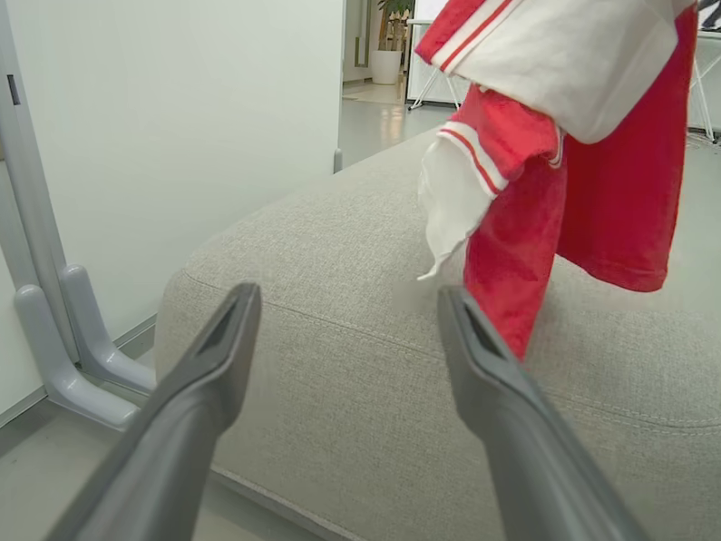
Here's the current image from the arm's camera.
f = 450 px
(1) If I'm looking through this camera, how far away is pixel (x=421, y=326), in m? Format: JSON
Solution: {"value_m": 0.349}
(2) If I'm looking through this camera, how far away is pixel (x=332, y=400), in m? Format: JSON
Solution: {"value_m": 0.352}
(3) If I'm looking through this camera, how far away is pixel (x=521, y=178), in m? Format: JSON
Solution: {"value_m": 0.272}
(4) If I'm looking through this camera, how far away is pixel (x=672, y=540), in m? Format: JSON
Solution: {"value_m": 0.286}
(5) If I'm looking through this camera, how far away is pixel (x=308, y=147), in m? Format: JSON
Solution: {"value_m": 1.163}
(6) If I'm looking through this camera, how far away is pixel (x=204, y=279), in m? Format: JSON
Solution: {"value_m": 0.417}
